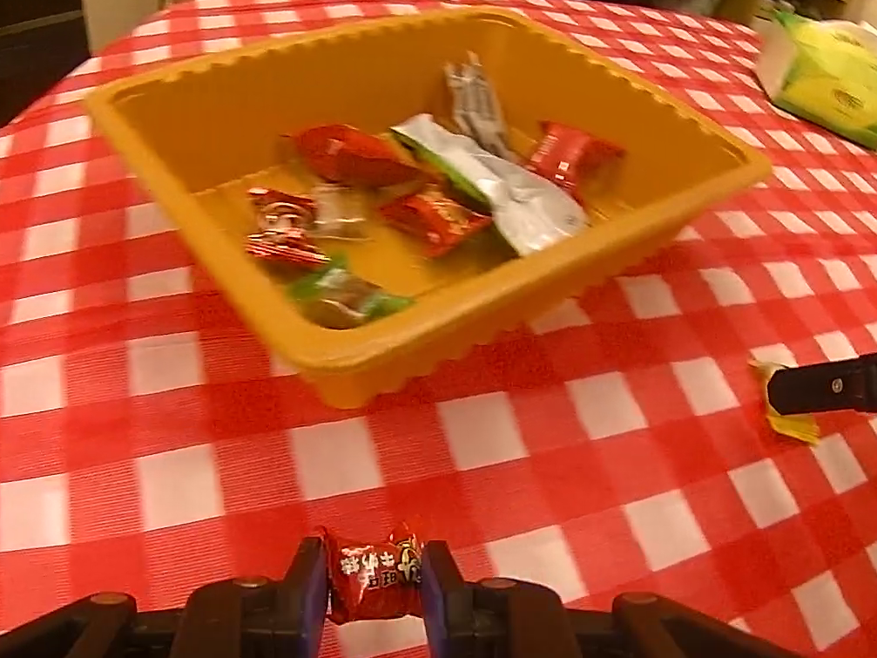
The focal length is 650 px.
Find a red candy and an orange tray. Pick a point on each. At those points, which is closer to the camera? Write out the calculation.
Red candy: at (373, 577), depth ≈ 14.2 cm
Orange tray: at (199, 129), depth ≈ 29.8 cm
Depths: 14.2 < 29.8
Closer to the camera: red candy
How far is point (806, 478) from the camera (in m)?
0.240
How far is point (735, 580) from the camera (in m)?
0.210
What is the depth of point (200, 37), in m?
0.451
